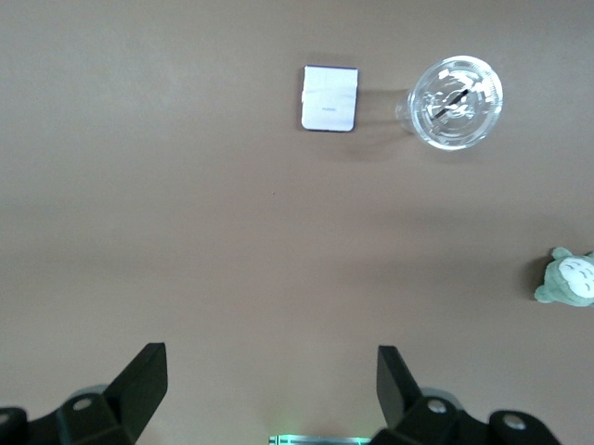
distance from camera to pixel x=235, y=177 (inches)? 21.7 inches
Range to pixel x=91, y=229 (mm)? 574 millimeters
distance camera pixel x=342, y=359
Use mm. 635 millimeters
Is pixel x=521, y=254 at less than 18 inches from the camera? nope
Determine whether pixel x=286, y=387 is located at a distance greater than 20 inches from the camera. yep
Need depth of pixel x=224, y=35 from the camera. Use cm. 50.0 centimeters
